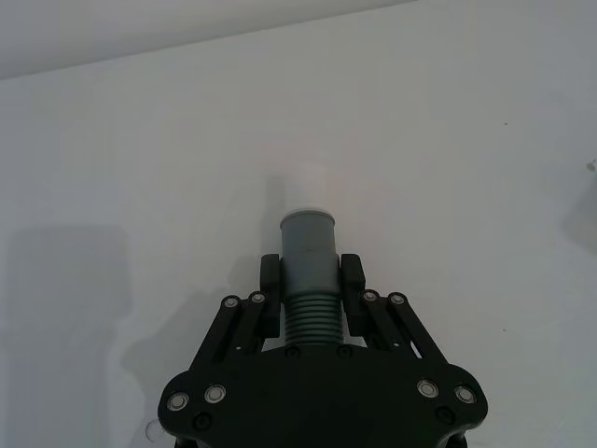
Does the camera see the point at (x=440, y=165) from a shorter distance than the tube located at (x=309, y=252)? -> No
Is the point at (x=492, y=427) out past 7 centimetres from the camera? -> Yes
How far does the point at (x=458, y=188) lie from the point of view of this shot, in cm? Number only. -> 20.5
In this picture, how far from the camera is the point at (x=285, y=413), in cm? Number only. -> 9.4
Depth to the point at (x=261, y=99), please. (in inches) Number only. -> 9.7
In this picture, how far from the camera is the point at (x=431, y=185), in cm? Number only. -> 20.5
